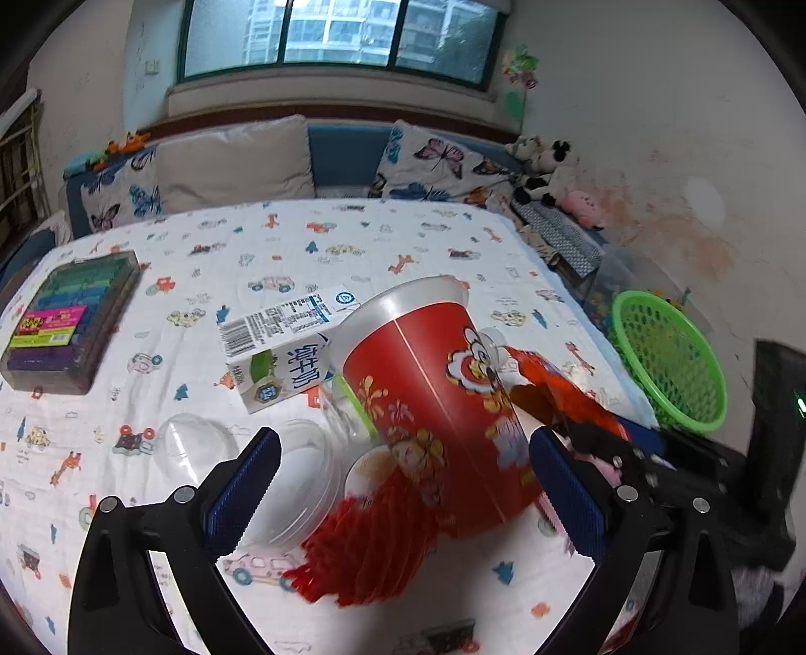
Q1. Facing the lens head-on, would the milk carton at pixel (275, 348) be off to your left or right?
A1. right

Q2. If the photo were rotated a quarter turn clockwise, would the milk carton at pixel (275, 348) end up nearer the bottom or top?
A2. top

